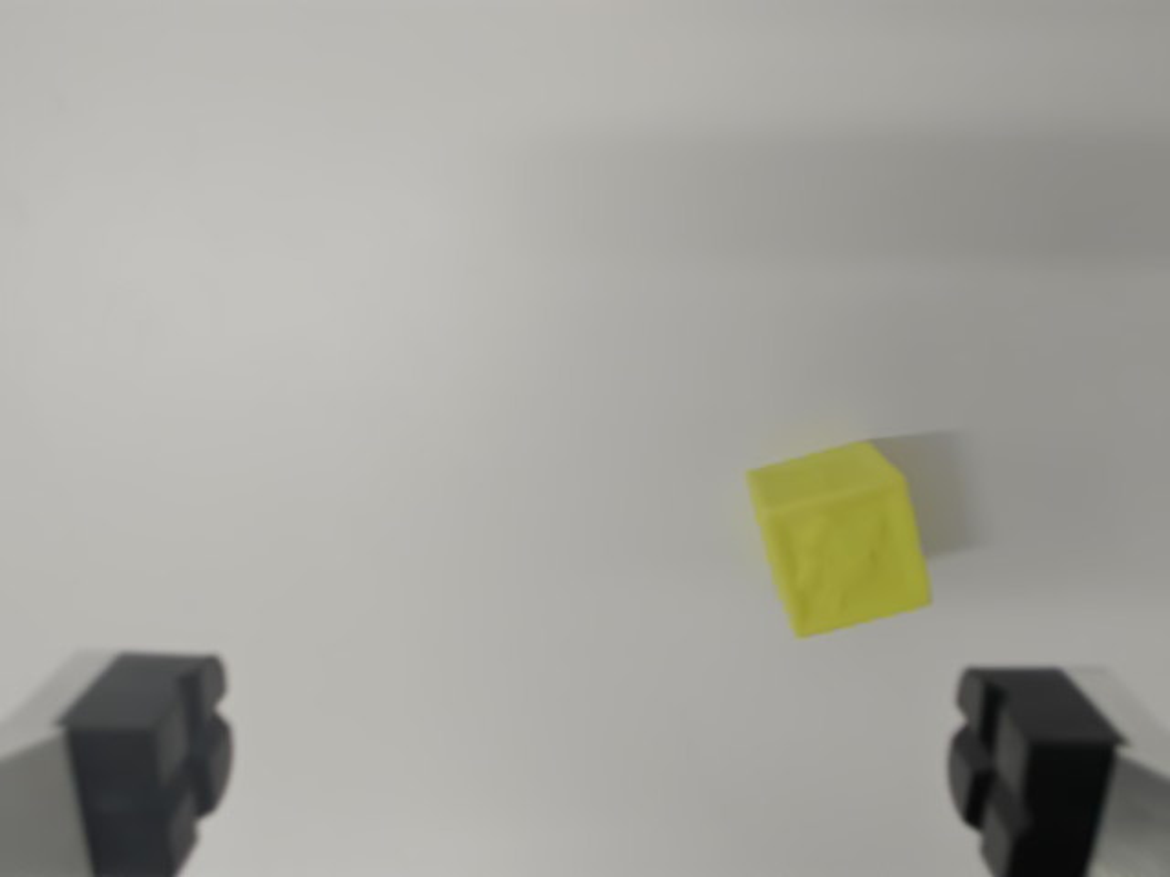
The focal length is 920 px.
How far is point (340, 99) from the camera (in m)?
0.365
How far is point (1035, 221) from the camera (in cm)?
36.8
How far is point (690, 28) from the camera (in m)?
0.355
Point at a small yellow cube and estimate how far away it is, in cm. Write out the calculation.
Position in the image: (834, 512)
Endpoints: (819, 454), (862, 620)
Span in pixels = sqrt((862 - 819)^2 + (620 - 454)^2) = 171 px
Physical span: about 6.9 cm
Depth = focal length * physical span / span in pixels = 920 * 6.9 / 171 = 37.1 cm
